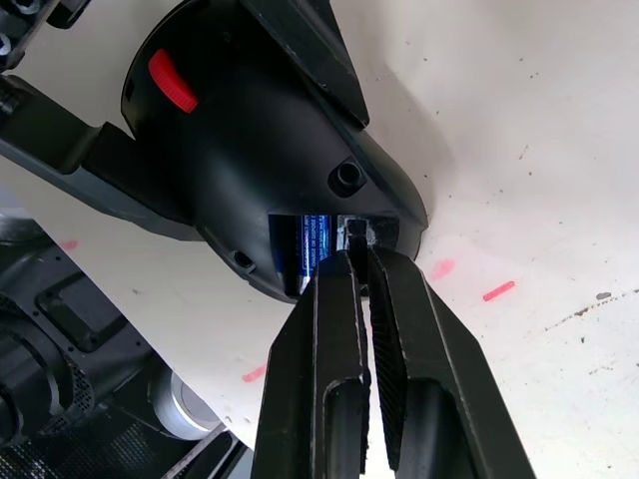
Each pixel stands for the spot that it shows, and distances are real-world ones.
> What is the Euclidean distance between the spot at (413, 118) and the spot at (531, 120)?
1.4 inches
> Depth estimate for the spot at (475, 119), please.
4.6 inches
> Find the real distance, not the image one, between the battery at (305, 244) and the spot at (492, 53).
3.1 inches
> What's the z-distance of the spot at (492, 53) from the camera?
4.3 inches
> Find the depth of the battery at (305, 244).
4.8 inches
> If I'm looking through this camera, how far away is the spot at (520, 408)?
5.9 inches
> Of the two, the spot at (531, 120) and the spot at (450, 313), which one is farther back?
The spot at (531, 120)
